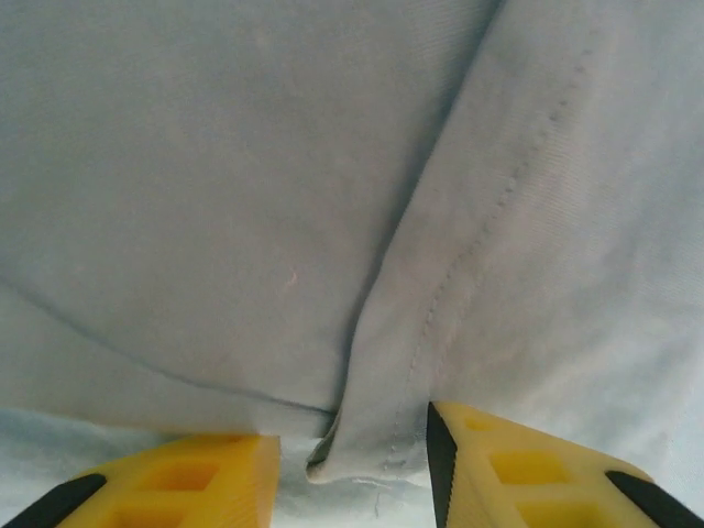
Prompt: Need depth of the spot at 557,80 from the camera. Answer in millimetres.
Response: 73

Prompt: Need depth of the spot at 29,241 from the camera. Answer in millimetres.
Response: 72

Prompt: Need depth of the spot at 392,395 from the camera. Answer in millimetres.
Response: 89

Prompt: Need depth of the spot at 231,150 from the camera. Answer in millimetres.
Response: 71

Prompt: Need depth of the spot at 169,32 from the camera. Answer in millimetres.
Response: 62

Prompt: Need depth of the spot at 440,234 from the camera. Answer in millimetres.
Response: 79

